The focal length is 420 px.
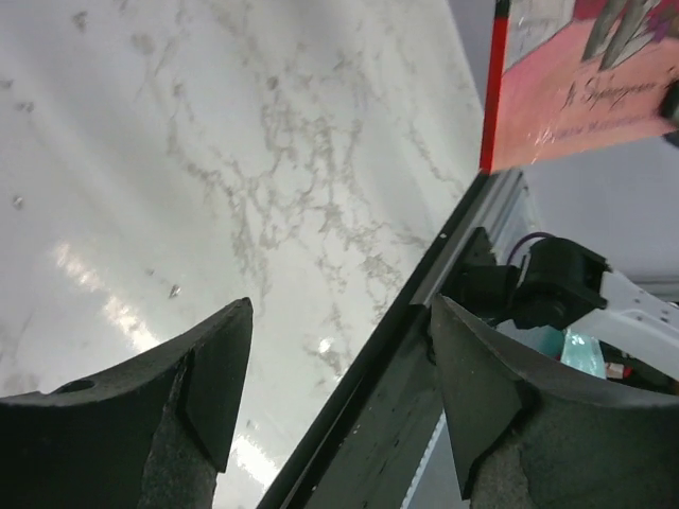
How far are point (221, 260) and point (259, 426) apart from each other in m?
0.120

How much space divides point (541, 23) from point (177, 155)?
209 millimetres

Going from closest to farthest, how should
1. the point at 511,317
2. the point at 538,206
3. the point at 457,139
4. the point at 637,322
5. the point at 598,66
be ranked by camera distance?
the point at 598,66 → the point at 637,322 → the point at 511,317 → the point at 457,139 → the point at 538,206

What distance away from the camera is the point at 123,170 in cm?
23.1

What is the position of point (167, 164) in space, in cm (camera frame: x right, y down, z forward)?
(-10.8, -5.5, 24.9)

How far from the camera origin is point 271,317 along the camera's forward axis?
302mm

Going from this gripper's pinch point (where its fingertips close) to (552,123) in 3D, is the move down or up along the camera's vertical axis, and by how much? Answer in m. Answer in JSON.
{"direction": "up", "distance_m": 0.065}

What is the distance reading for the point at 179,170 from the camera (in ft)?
0.838

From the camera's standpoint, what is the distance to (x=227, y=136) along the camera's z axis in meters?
0.282

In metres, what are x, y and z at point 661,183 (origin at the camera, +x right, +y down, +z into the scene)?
(0.475, -0.109, 0.619)

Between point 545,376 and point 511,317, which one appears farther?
point 511,317

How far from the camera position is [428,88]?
0.487 m

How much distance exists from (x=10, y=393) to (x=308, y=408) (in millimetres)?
192

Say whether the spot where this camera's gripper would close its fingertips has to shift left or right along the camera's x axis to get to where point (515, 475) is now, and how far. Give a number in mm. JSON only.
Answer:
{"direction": "right", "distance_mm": 33}

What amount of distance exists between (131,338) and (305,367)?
0.135 m

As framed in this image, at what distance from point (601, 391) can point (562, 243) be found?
16.00 inches

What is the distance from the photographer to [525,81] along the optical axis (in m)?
0.131

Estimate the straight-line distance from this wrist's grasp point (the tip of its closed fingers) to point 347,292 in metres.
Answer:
0.216

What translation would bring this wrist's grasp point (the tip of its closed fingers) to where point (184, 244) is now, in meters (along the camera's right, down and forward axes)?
(-0.098, -0.026, 0.106)

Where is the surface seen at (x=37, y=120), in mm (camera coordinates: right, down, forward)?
(-151, -67, 202)

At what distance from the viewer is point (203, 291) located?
0.263m

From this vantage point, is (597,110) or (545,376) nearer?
(545,376)

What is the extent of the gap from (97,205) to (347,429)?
0.261 m

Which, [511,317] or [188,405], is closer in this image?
[188,405]

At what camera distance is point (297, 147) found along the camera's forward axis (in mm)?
329

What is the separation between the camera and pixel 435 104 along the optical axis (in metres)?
0.498

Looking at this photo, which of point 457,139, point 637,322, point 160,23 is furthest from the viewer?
point 457,139
